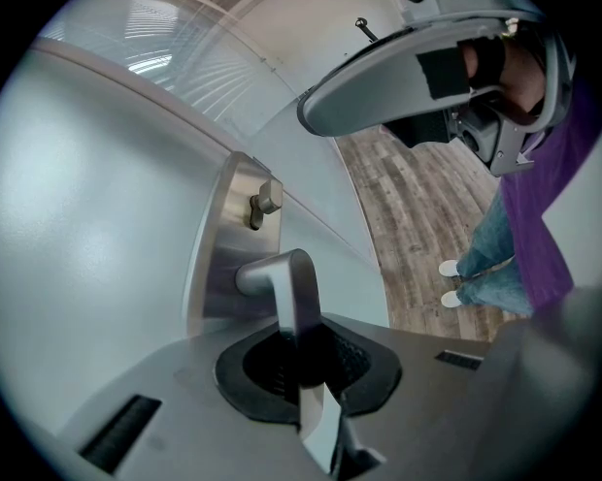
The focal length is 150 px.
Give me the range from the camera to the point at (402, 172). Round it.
Maybe 99 cm.

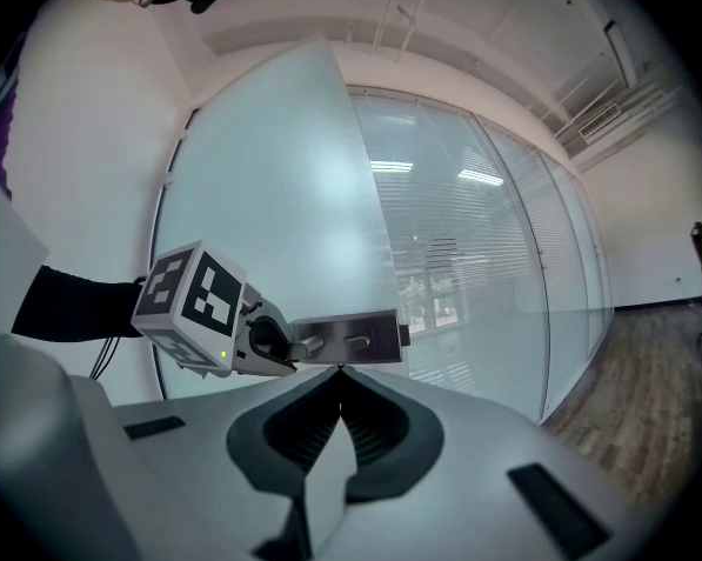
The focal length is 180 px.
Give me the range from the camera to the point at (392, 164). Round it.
Maybe 70 cm.

